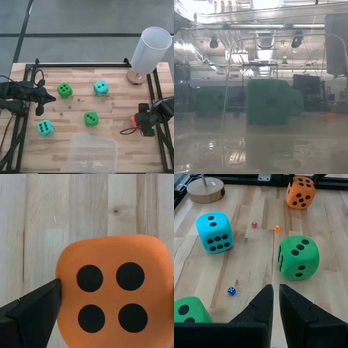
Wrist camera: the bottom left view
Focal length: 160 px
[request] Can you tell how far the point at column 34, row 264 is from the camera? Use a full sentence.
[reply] The camera is separated from the point at column 34, row 264 by 176 millimeters.
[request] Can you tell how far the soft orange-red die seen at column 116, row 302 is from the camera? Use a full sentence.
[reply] The camera is separated from the soft orange-red die seen at column 116, row 302 by 93 millimeters.
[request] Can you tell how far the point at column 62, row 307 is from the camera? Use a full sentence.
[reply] The camera is separated from the point at column 62, row 307 by 101 millimeters.
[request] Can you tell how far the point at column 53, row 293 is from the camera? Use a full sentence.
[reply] The camera is separated from the point at column 53, row 293 by 91 millimeters.
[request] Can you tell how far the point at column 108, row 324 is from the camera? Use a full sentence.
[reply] The camera is separated from the point at column 108, row 324 by 94 millimeters.
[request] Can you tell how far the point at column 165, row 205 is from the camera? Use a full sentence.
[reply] The camera is separated from the point at column 165, row 205 by 161 millimeters.
